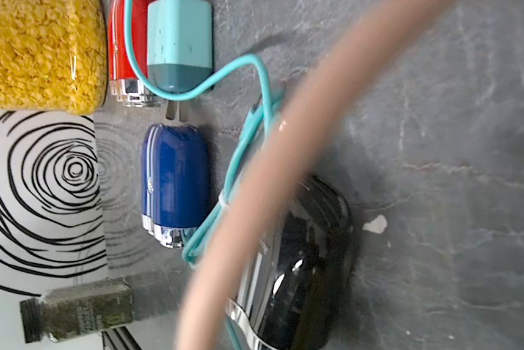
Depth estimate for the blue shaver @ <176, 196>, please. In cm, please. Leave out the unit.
24.1

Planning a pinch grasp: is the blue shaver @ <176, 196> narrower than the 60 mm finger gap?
Yes

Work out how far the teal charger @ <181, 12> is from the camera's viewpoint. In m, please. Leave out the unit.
0.215

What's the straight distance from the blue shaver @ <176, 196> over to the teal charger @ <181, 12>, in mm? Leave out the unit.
91

